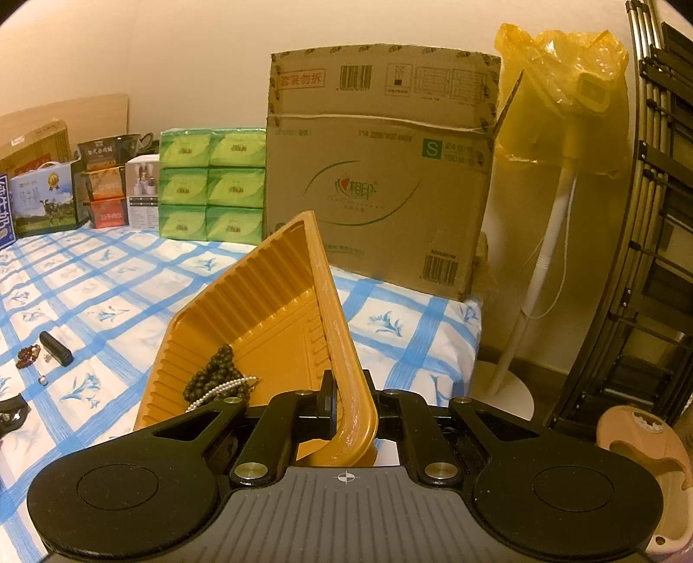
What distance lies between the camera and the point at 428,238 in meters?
0.487

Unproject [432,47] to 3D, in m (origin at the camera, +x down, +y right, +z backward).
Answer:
(-0.362, 0.125, -0.349)

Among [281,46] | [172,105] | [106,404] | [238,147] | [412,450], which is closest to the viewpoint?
[412,450]

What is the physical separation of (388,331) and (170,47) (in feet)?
5.734

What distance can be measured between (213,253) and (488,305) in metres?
0.551

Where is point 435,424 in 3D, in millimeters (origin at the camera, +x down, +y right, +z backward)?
(31, 22, -75)

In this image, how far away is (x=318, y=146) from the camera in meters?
0.497

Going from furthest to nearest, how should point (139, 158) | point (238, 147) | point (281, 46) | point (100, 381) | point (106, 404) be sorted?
1. point (281, 46)
2. point (139, 158)
3. point (238, 147)
4. point (100, 381)
5. point (106, 404)

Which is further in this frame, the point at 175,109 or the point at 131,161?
the point at 175,109

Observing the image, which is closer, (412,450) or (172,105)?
(412,450)

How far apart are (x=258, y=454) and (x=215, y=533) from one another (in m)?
0.023

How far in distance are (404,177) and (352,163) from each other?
0.287ft

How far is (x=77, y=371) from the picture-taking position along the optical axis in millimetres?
279

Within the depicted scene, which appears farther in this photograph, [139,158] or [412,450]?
[139,158]

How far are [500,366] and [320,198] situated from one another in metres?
0.711

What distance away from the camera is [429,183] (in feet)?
1.463

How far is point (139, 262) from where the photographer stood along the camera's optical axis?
1.757 feet

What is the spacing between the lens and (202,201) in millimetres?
615

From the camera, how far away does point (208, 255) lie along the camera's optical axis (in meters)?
0.588

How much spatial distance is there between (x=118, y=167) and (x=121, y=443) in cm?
88.8

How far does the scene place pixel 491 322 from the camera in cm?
102.6

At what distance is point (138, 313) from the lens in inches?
15.66

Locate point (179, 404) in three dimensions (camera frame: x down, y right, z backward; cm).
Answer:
(9.3, -14.7, -24.9)
